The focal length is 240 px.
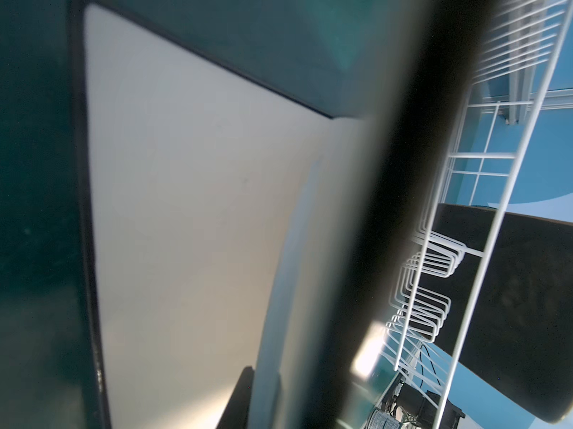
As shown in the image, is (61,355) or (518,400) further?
(518,400)

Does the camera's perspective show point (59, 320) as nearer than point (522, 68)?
Yes

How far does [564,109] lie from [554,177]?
157 mm

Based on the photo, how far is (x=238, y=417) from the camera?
0.061 m

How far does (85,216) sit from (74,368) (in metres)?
0.060

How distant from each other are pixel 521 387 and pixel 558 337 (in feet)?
0.241

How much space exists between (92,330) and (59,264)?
2.9 cm

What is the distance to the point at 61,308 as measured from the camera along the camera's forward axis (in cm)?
8.6

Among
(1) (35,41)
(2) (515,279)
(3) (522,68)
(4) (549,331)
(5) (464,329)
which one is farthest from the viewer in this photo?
(3) (522,68)

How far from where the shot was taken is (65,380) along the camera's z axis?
89 mm

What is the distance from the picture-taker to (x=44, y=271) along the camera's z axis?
3.19 inches

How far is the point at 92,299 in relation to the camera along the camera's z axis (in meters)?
0.092

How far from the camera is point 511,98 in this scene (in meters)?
0.573

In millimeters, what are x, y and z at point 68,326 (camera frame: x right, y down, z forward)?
(-86, 41, 88)

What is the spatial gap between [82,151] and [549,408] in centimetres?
45.6

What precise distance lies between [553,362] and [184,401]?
0.381 meters

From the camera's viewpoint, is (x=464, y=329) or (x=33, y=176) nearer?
(x=33, y=176)

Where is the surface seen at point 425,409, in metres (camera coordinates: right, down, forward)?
(0.363, 0.473, 0.591)

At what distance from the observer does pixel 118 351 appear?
3.97 inches

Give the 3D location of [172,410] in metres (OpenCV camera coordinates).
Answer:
(-0.065, 0.105, 0.125)

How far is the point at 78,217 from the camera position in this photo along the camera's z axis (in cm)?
8.6

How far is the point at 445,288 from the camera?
14.54 inches

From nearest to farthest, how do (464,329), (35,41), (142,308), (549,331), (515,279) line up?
(35,41) < (142,308) < (464,329) < (549,331) < (515,279)
